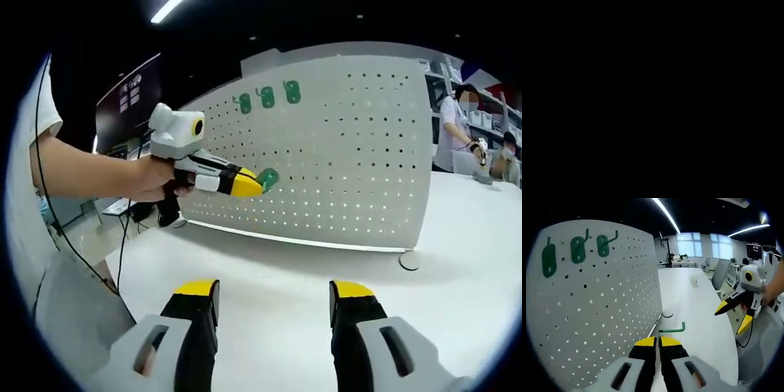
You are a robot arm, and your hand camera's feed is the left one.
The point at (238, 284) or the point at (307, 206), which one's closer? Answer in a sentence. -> Weighing the point at (307, 206) against the point at (238, 284) for camera distance, the nearer is the point at (238, 284).
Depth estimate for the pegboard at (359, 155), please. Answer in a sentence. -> Measured from the camera, the pegboard at (359, 155) is 0.256m away.
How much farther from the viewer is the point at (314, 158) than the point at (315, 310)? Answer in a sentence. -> Relative to the camera, the point at (314, 158) is deeper than the point at (315, 310) by 0.080m.
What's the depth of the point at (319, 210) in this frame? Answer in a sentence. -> The distance between the lens and the point at (319, 210) is 0.331m.
